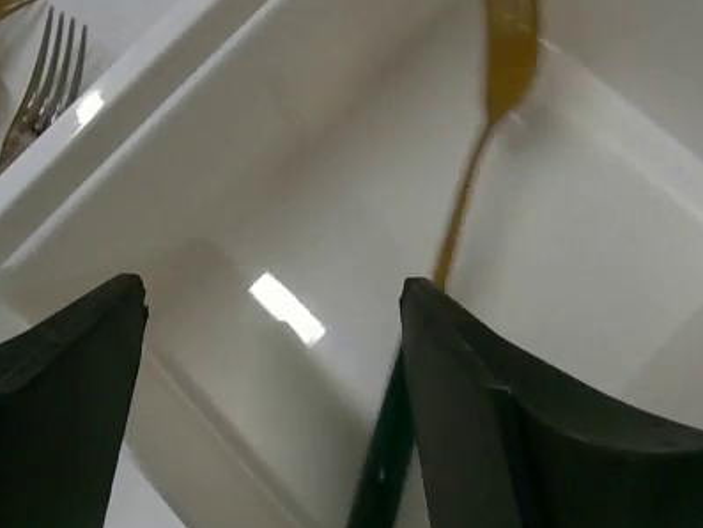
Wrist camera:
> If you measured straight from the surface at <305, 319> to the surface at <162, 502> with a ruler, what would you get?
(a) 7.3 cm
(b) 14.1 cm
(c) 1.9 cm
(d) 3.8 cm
(a) 7.3 cm
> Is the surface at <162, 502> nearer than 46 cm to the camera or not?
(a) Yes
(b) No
(a) Yes
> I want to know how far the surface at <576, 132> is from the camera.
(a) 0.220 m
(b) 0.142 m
(a) 0.220 m
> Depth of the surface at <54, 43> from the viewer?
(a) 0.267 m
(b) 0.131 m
(a) 0.267 m
